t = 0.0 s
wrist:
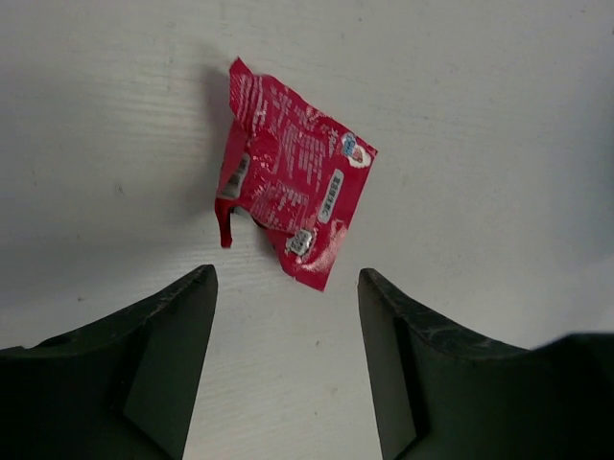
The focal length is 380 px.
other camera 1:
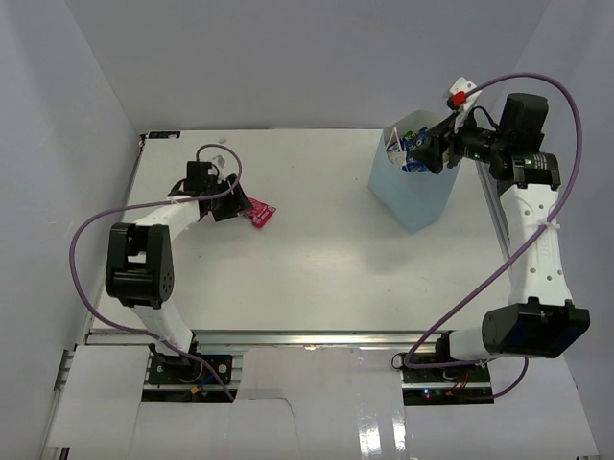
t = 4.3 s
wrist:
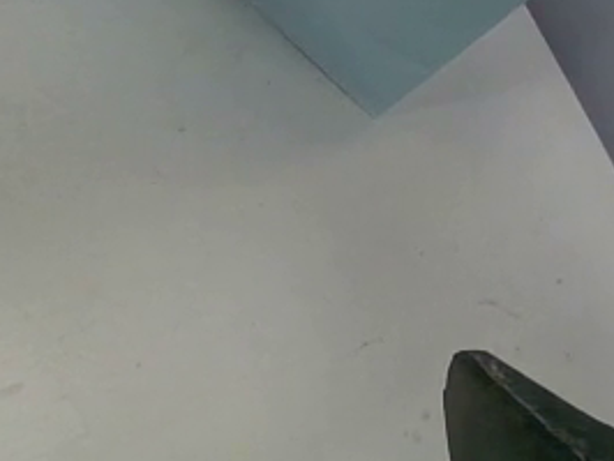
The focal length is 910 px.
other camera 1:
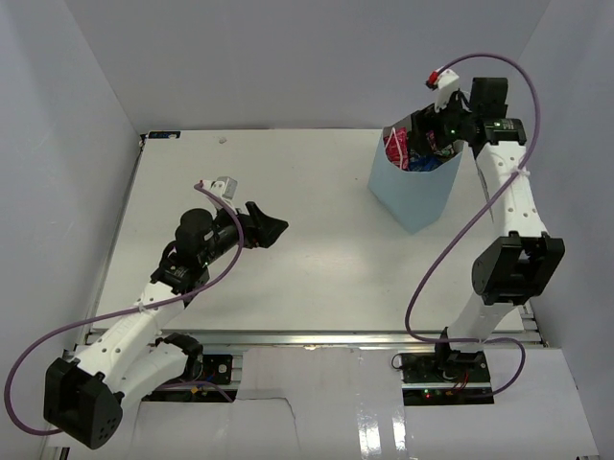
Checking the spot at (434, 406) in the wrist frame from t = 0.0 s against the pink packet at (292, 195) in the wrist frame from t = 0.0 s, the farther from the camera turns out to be the pink packet at (292, 195) in the wrist frame from t = 0.0 s.
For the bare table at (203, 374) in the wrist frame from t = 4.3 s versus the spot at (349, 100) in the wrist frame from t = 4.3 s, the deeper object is the spot at (349, 100) in the wrist frame from t = 4.3 s.
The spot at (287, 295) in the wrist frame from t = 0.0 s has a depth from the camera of 221 mm.
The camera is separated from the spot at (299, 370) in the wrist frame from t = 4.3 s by 456 mm.
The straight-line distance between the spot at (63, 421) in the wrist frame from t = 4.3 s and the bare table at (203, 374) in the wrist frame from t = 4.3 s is 75 mm.
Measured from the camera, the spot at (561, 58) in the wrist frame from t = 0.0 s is 290 mm away.
